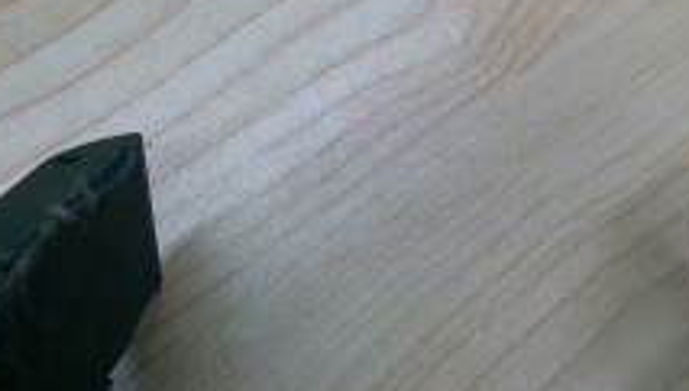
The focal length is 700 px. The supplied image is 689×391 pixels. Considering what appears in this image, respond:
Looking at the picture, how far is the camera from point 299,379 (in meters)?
0.10

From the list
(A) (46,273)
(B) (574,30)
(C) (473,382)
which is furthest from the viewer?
(B) (574,30)

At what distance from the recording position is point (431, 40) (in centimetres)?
11.7

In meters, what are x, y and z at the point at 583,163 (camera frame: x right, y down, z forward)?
(0.037, -0.005, 0.107)

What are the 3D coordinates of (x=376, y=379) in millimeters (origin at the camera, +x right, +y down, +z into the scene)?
(5, 25, 95)

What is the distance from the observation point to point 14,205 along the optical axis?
0.07m

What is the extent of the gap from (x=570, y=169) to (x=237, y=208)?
0.05 metres

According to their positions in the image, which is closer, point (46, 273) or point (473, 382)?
point (46, 273)

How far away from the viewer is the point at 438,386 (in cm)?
9.4

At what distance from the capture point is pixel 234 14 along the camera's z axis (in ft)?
0.40

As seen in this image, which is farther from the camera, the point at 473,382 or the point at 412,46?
the point at 412,46

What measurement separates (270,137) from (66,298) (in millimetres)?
46

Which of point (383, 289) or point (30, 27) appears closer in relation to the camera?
point (383, 289)

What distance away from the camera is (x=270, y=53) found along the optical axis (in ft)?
0.39

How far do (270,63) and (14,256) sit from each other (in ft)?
0.20

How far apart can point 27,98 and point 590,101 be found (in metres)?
0.09

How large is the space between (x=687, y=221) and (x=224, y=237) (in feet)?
0.23

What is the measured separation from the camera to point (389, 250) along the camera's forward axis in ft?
0.34

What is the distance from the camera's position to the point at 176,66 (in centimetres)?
11.7

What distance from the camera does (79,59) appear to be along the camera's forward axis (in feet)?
0.39

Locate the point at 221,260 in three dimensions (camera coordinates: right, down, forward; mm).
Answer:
(-18, 9, 103)

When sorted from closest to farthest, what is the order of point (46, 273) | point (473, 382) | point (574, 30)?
point (46, 273) < point (473, 382) < point (574, 30)
